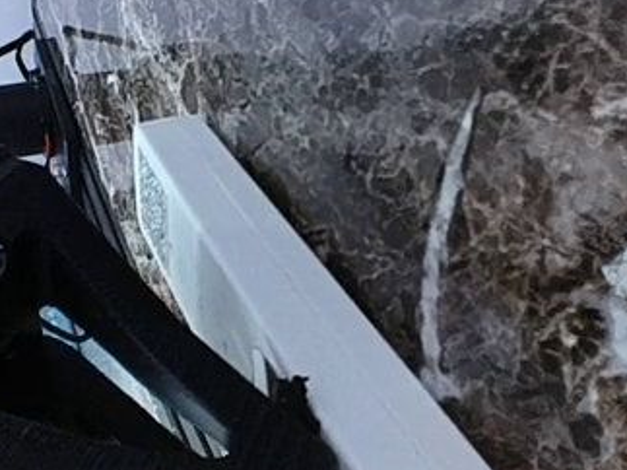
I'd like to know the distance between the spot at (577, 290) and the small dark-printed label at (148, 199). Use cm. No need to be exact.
~12 cm

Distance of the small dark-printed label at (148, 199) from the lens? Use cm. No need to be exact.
~17 cm

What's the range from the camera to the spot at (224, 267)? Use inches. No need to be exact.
~5 in

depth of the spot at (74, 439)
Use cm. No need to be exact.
~8 cm

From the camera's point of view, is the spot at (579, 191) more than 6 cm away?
Yes

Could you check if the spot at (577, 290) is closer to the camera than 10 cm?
Yes

